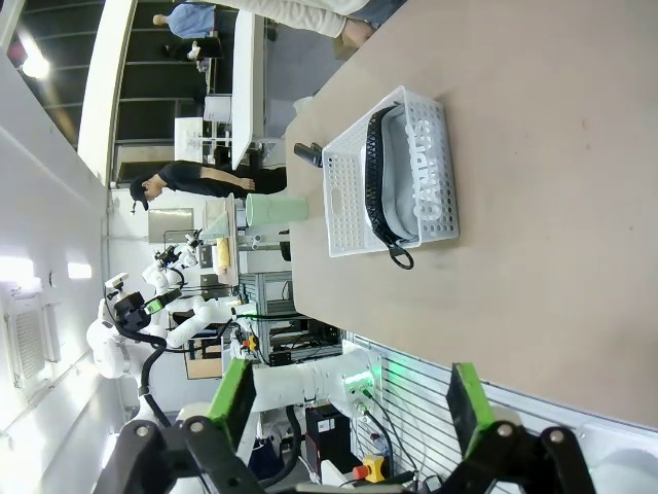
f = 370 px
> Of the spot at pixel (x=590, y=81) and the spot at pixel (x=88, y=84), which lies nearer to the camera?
the spot at pixel (x=590, y=81)
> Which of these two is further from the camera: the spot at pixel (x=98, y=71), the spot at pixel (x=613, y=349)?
the spot at pixel (x=98, y=71)
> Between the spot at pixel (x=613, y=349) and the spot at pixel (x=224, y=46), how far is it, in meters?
4.32 m
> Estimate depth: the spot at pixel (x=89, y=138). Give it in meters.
3.71 m
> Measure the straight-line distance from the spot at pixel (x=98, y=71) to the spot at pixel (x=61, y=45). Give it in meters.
0.75 m
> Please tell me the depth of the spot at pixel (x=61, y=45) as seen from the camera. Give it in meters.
3.33 m
